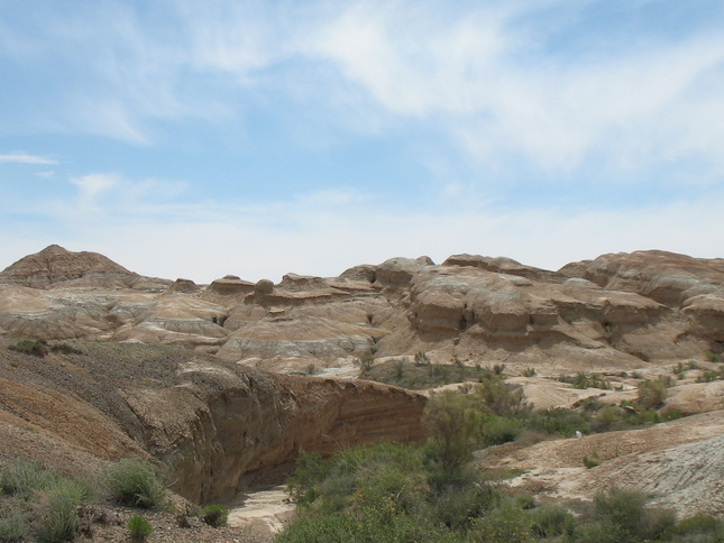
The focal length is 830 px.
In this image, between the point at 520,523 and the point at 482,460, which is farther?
the point at 482,460

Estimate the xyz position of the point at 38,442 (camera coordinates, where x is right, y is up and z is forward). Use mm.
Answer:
(-6518, -3458, 16235)

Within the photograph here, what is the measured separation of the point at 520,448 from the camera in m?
23.4

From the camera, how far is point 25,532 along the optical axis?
9.40m

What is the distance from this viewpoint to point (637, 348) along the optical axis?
56.9m

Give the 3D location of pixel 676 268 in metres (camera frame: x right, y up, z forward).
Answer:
(25.51, 0.12, 68.78)

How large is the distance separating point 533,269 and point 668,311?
13884 mm

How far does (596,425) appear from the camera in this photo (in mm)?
28577

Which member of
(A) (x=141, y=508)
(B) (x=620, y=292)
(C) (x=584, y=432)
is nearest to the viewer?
(A) (x=141, y=508)

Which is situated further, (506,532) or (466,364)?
(466,364)

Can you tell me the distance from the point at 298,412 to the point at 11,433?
15.8m

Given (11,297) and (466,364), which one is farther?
(11,297)

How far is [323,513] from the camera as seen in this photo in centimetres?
979

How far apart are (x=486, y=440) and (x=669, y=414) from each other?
7.13 m

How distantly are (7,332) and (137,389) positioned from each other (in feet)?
116

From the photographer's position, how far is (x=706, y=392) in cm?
3111

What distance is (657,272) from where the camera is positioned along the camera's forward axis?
223ft

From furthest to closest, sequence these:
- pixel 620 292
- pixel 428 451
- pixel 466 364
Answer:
pixel 620 292
pixel 466 364
pixel 428 451

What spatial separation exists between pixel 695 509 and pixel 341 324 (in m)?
48.5

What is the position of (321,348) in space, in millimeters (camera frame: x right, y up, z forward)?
(-2842, -5387, 57090)

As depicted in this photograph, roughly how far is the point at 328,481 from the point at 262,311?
49269 millimetres

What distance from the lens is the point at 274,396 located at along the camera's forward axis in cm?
3029

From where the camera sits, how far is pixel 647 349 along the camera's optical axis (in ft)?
186
